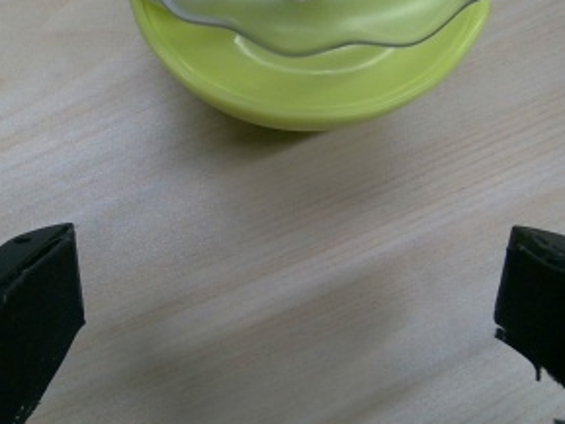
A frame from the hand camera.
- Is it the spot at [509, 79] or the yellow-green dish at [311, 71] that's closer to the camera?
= yellow-green dish at [311, 71]
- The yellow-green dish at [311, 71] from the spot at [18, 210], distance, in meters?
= 0.093
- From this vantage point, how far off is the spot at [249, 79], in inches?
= 3.7
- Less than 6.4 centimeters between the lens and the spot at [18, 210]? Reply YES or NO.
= NO
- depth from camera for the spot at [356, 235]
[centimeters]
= 12.9
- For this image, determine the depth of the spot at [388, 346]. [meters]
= 0.123
